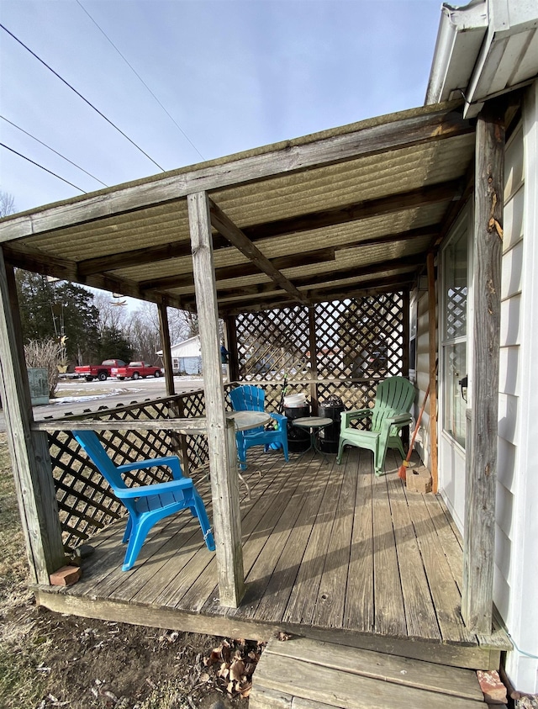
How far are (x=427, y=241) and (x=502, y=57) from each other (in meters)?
1.88

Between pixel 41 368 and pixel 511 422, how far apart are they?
42.8ft

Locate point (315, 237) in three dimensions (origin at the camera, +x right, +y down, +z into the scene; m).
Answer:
(0.34, -0.85, 2.36)

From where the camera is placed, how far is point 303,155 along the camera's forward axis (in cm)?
131

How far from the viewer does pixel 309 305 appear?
445 cm

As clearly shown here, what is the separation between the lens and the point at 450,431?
7.68 ft

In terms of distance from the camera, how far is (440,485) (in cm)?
252

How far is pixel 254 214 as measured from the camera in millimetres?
1874

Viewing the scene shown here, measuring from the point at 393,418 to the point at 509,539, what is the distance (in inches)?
72.1

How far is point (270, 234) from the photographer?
2080 mm

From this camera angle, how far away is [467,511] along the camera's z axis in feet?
4.23

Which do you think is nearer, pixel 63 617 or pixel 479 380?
pixel 479 380

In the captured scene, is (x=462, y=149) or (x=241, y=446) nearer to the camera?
(x=462, y=149)

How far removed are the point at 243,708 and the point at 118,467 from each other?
142 cm

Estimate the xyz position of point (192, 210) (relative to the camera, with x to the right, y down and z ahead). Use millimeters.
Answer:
(-350, -654, 1471)

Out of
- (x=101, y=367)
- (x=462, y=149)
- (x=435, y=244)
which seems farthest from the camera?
(x=101, y=367)

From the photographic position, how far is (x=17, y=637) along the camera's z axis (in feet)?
5.78

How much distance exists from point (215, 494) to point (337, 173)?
5.28 ft

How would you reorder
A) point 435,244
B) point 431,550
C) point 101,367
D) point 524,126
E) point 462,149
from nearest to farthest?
point 524,126, point 462,149, point 431,550, point 435,244, point 101,367

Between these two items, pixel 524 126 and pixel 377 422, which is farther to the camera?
pixel 377 422

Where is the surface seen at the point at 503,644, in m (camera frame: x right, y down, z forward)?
(0.88, 1.09, 1.22)

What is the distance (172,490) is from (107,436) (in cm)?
466

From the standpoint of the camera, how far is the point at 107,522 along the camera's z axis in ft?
10.2
